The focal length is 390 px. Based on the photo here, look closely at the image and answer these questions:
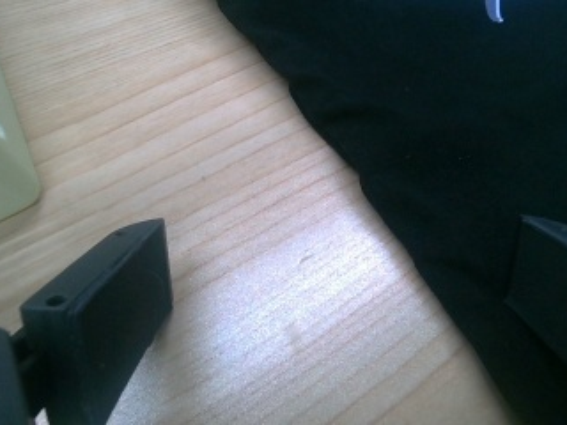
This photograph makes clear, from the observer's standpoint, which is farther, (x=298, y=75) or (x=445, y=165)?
(x=298, y=75)

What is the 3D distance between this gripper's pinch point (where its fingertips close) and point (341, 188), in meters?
0.016

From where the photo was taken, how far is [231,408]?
3.53 inches

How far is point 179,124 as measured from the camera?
0.130 metres

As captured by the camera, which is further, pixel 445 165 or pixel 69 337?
pixel 445 165

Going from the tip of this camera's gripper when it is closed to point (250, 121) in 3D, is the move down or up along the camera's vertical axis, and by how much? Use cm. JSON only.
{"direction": "up", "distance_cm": 3.8}

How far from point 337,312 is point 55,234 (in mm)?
83

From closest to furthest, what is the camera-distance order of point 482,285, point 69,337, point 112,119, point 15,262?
point 69,337
point 482,285
point 15,262
point 112,119

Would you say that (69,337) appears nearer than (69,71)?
Yes

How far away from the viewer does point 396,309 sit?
0.324 feet

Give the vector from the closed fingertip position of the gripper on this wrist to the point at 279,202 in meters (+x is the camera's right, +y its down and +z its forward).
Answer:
(-0.015, -0.010, 0.001)

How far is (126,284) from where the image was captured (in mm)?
72

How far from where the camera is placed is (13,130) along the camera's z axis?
118mm

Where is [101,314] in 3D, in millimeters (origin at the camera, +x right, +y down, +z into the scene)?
(-30, 17, 64)

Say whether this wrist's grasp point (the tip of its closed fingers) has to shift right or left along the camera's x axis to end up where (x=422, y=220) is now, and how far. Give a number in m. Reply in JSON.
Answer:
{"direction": "right", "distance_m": 0.021}

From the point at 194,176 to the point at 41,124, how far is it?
5.8cm

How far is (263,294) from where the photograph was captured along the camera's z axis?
0.102 meters

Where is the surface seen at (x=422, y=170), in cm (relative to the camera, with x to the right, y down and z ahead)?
(3.7, -1.1, 10.2)

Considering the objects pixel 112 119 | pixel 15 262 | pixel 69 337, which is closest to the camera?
pixel 69 337

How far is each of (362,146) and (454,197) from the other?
0.028 meters

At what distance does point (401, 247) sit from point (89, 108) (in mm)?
113

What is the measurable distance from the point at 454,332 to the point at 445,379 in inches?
0.45

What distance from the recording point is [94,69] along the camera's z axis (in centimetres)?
14.3

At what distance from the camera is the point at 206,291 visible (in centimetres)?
10.3

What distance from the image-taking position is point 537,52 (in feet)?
0.423

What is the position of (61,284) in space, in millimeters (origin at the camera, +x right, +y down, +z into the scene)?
(-36, 12, 64)

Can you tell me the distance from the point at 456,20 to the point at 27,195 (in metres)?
0.155
